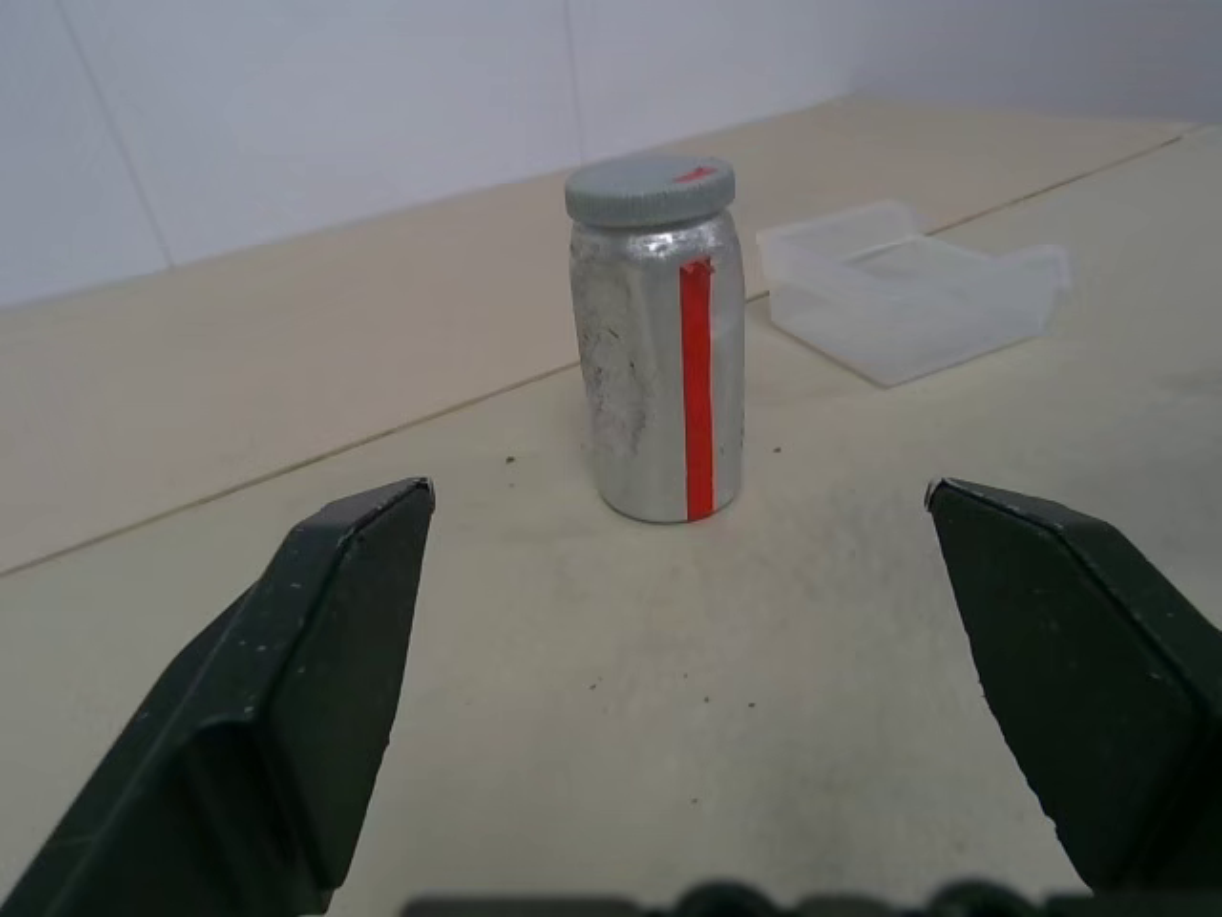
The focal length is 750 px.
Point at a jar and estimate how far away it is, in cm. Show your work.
Pixel: (661, 360)
Endpoints: (579, 345), (743, 330)
Span in the image = √((743 - 579)² + (345 - 330)²) = 165 px
True span ≈ 5.1 cm
Depth = focal length × true span / span in the image = 750 × 5.1 / 165 = 23.2 cm
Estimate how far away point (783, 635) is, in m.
0.204
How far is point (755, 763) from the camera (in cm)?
17.1
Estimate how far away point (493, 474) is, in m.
0.291
